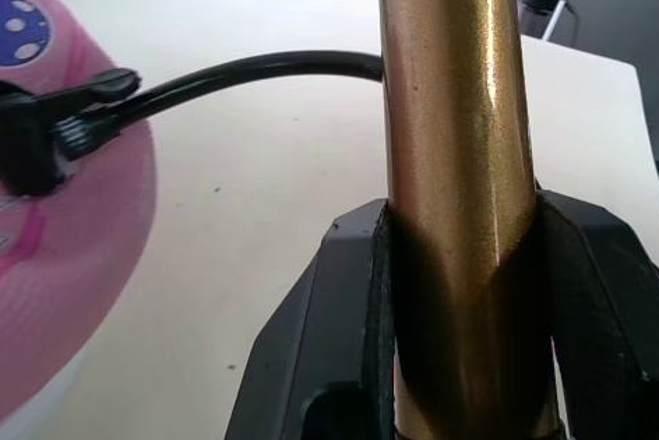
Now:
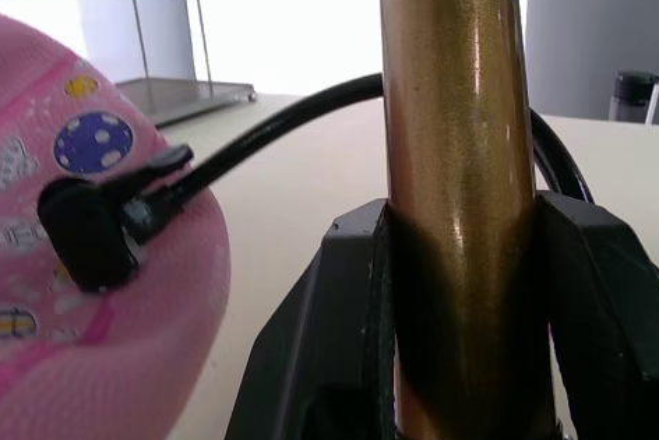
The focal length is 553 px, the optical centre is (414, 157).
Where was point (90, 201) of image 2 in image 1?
[23, 117]
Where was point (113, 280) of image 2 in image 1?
[42, 191]
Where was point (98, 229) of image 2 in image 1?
[30, 144]
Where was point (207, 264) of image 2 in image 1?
[136, 177]
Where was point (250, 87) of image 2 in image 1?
out of view
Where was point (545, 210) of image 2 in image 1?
on the gripper
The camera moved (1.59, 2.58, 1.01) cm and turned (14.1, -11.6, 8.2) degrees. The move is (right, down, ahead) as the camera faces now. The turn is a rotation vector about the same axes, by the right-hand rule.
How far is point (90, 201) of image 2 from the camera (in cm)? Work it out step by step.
Match in image 1: (23, 117)
Lens distortion: too large to triangulate
Depth by eye: about 14.0 cm
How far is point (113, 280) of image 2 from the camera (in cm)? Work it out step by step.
Match in image 1: (42, 191)
Lens distortion: too large to triangulate
Depth by eye: about 14.4 cm
